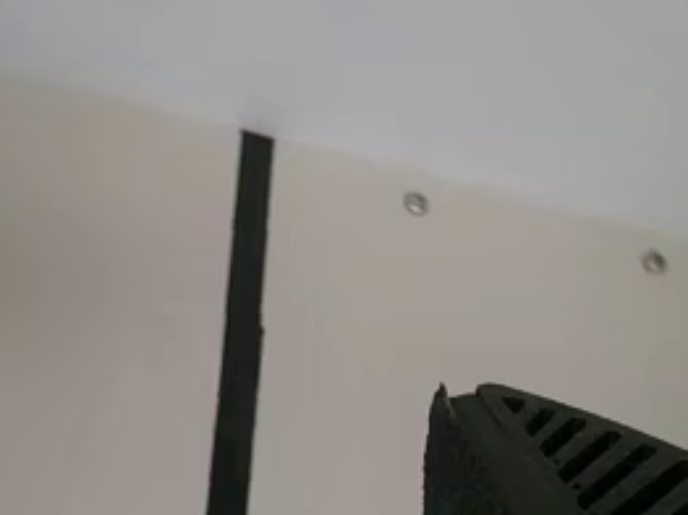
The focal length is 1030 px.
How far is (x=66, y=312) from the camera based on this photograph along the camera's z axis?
0.46 metres

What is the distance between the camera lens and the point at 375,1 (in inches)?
18.88

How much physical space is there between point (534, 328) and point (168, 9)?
24.5cm

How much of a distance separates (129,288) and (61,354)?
0.159 feet

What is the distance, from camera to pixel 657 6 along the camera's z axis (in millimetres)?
485

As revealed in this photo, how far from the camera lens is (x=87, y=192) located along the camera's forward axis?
493 mm

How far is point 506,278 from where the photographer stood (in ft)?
1.85

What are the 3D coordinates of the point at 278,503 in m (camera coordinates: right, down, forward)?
(-0.028, 0.108, 0.447)

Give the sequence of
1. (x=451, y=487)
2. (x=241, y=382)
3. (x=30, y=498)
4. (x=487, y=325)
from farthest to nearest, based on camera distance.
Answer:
(x=487, y=325)
(x=241, y=382)
(x=30, y=498)
(x=451, y=487)

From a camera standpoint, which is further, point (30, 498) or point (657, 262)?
point (657, 262)

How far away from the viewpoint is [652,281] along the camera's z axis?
1.973 ft

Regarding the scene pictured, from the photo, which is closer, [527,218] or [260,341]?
[260,341]

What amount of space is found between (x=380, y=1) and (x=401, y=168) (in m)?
0.12

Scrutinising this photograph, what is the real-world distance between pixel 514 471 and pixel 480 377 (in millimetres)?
430

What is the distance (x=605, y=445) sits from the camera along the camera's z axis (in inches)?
4.09

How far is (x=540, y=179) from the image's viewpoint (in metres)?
0.58

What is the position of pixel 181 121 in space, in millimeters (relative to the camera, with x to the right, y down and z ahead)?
(-84, -71, 536)

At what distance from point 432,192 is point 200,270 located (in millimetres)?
146

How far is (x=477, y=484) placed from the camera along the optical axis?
4.02 inches

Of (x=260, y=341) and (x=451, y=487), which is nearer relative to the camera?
(x=451, y=487)

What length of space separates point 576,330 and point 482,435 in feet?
1.54

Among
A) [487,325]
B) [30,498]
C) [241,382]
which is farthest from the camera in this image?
[487,325]

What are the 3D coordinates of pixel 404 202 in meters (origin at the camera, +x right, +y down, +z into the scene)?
(0.030, -0.028, 0.564)
